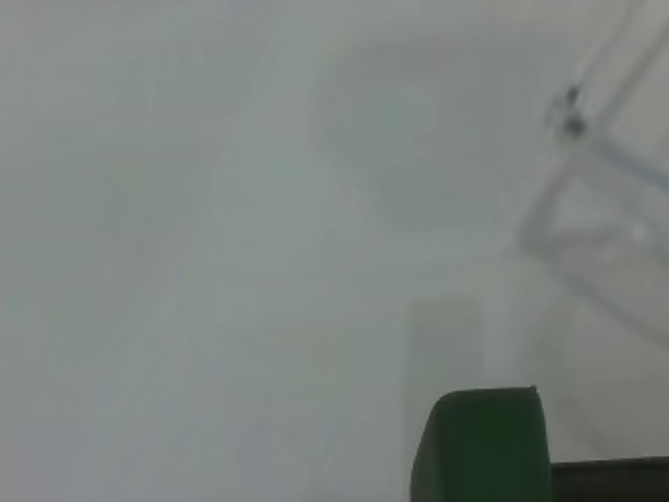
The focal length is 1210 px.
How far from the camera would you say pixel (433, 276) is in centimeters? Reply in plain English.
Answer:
That's 32.6 centimeters.
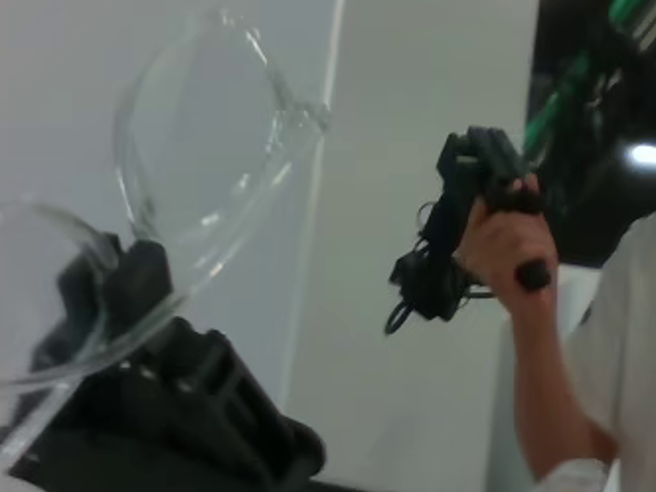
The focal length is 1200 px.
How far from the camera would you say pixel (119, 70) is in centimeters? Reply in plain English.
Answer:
That's 87.3 centimeters.
